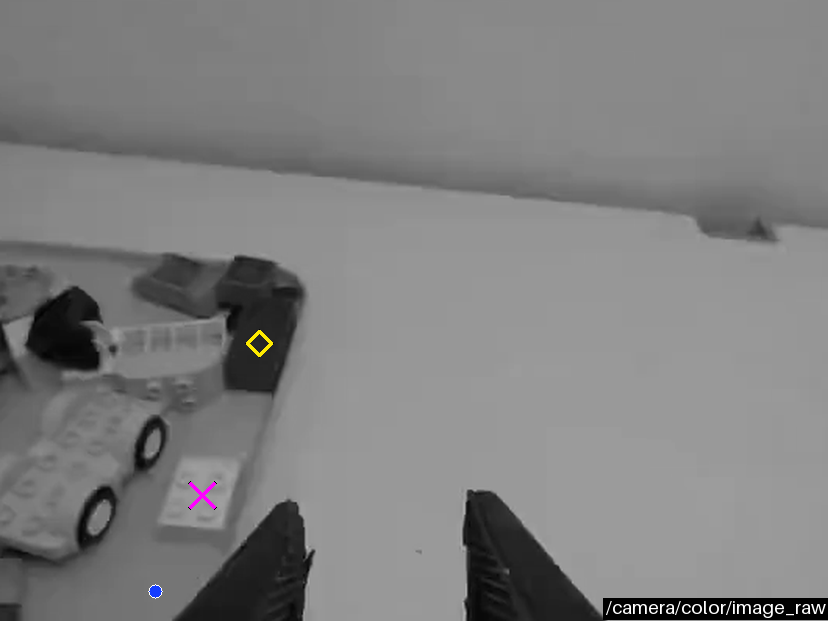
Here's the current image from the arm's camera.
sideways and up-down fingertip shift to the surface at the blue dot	left by 11.0 cm / down by 17.6 cm
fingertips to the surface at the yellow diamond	29.9 cm
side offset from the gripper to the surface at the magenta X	left by 9.3 cm
